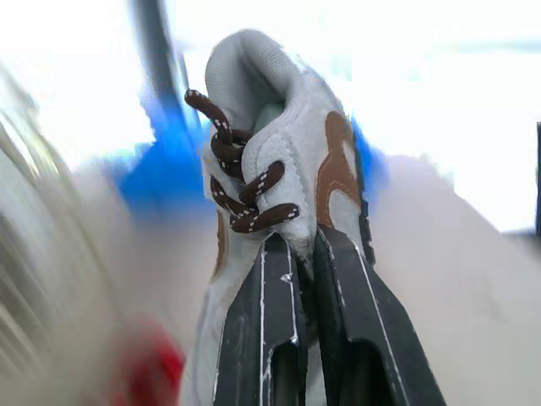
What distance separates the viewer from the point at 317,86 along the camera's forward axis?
0.113 metres

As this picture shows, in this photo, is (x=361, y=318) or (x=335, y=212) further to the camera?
(x=335, y=212)

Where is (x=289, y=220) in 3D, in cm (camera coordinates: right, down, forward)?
(0.5, 0.4, 8.5)

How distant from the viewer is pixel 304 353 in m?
0.061

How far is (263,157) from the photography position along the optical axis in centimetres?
9.0

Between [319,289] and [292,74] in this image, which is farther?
[292,74]

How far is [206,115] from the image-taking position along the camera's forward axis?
97mm

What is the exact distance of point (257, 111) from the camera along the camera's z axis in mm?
120

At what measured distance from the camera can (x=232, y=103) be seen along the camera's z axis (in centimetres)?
11.2

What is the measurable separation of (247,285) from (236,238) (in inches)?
1.24

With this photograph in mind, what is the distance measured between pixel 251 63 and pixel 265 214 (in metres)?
0.056

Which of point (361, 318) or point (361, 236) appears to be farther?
point (361, 236)

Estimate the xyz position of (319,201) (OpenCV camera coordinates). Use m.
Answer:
(0.015, -0.001, 0.099)

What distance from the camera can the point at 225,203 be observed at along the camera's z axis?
98 mm

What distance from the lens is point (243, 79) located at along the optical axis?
0.371 ft

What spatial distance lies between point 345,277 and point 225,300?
47 mm

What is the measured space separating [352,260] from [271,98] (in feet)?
0.233

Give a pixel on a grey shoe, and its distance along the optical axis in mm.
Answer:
(271, 136), 91 mm
